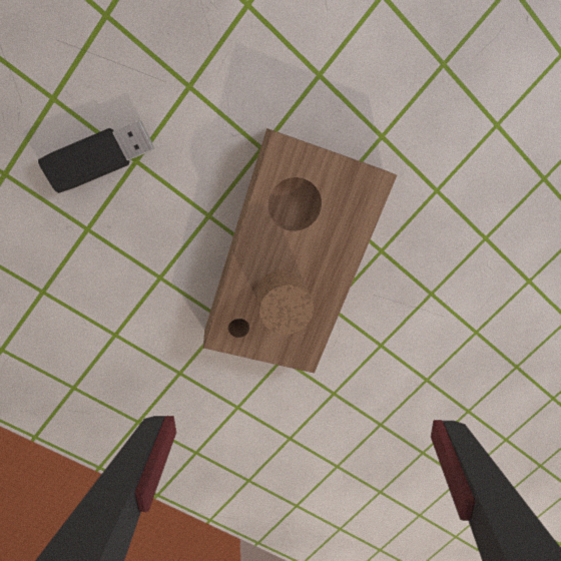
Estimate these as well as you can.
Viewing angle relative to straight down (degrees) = 23
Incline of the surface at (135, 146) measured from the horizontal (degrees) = 0
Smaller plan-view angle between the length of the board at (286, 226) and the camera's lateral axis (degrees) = 71
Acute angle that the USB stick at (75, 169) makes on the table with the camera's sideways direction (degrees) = 21
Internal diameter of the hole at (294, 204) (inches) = 1
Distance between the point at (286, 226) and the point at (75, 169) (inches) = 3
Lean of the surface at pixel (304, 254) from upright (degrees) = 90
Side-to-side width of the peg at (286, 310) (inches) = 1
